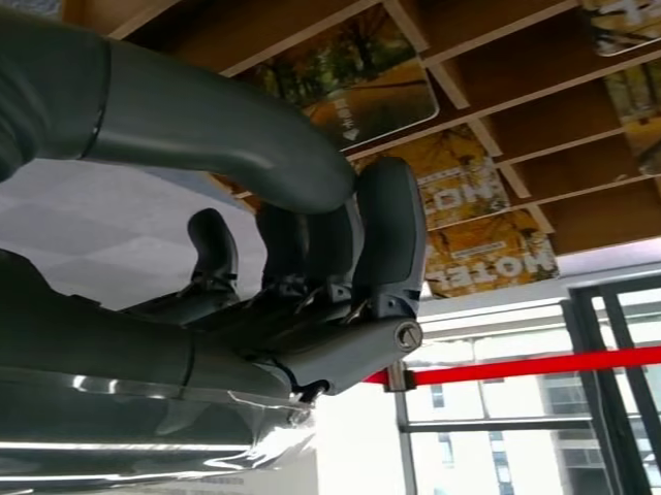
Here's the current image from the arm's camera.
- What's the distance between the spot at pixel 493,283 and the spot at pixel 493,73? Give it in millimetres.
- 92 millimetres.
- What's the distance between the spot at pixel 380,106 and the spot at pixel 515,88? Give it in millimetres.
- 46 millimetres.
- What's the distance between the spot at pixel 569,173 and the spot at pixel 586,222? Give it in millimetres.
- 29 millimetres.
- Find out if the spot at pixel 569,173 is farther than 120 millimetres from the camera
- Yes.
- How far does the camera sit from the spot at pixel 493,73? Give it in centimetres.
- 15.1 centimetres.
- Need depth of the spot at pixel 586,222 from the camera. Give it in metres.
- 0.190 metres.
